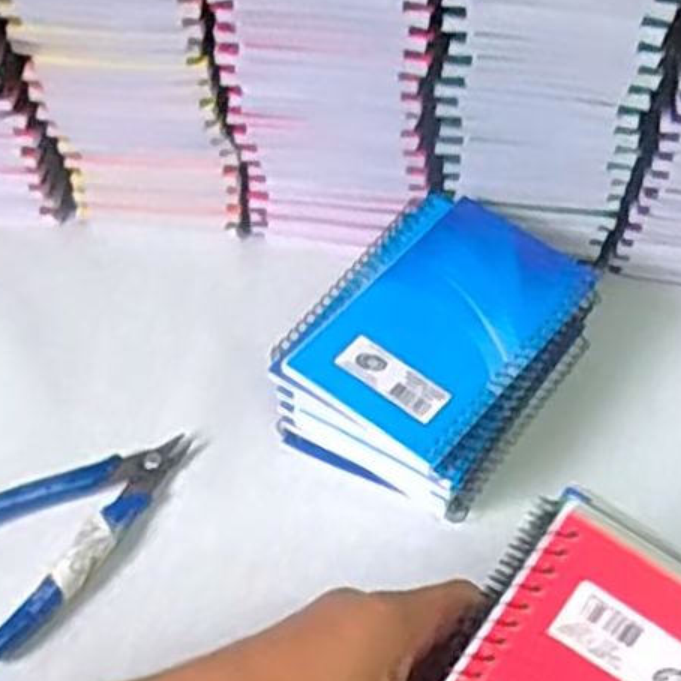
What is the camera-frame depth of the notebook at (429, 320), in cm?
44.7
